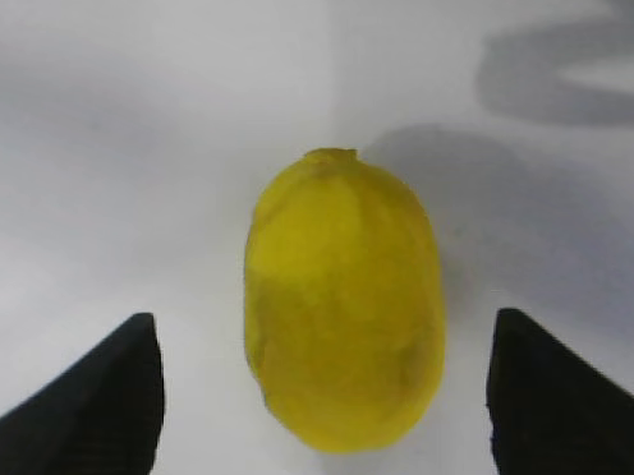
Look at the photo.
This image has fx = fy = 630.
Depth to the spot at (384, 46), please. 0.186 metres
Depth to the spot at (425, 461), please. 0.177 metres
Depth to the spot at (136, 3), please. 0.187 metres
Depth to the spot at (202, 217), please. 0.183 metres
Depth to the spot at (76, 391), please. 0.089 metres
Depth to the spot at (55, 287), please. 0.181 metres
